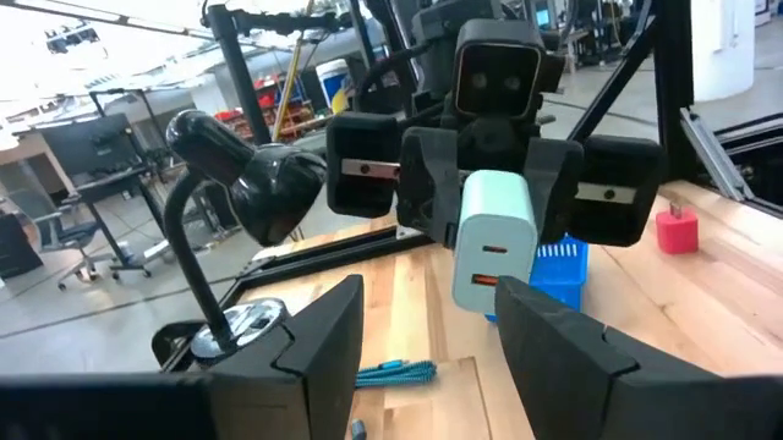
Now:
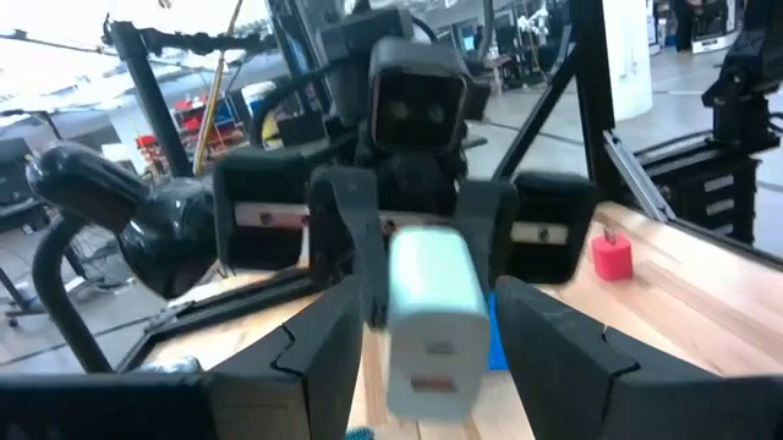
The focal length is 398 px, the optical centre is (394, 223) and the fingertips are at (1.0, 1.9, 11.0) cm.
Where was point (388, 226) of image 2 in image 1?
[464, 178]
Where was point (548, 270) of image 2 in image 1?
[611, 232]
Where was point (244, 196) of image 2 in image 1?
[346, 152]
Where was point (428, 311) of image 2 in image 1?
[486, 214]
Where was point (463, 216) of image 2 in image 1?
[530, 168]
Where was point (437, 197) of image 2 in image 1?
[510, 157]
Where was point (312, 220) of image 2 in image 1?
[402, 171]
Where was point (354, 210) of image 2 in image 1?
[437, 162]
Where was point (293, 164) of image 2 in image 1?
[388, 125]
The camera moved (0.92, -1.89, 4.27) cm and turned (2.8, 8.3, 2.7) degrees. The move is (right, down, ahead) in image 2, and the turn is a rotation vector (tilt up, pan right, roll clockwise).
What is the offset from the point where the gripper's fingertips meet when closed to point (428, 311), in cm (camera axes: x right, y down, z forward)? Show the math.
In image 1: (486, 214)
Lens distortion: small
Corrected for the turn = (486, 214) rotated by (-2.8, -8.3, -2.7) degrees = (427, 231)
Shift in y = 231 − 311 = -80 px
Pixels from centre = 231 − 223 = 8 px
Depth = (focal length × move down − pixels from centre × move ahead) ÷ shift = (398 × (-1.89) − 8 × 4.27) ÷ (-80) = (-752.22 − 34.16) ÷ (-80) = -786.38 ÷ (-80) = 9.8 cm
Right of the camera = (x − centre x) × depth ÷ focal length = (428 − 394) × 9.8 ÷ 398 = 0.8 cm
Down from the camera = (y − centre y) × depth ÷ focal length = (311 − 223) × 9.8 ÷ 398 = 2.2 cm
Offset = (right, down, depth) − fingertips = (0.8, 2.2, 9.8) − (1.0, 1.9, 11.0) = (-0.2, 0.3, -1.2) cm
Between the fingers? yes
